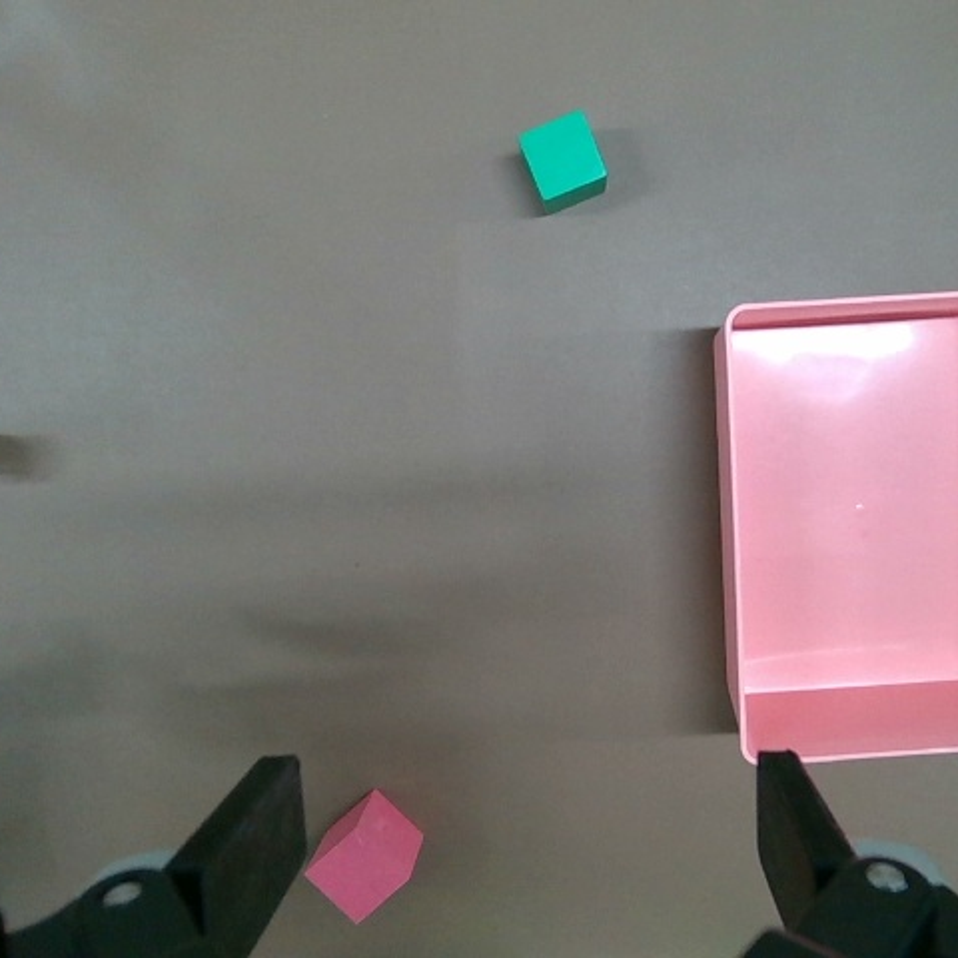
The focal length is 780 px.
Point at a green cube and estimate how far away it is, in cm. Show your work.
Position in the image: (561, 150)
Edge pixels: (530, 174), (597, 149)
Span in the image = sqrt((597 - 530)^2 + (174 - 149)^2) = 72 px
Real span ≈ 5.0 cm
Distance = focal length * real span / span in the image = 780 * 5.0 / 72 = 54.2 cm
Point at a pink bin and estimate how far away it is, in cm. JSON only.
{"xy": [903, 434], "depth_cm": 61.0}
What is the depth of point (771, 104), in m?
0.577
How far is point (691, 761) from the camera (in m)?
0.654
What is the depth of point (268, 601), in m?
0.637
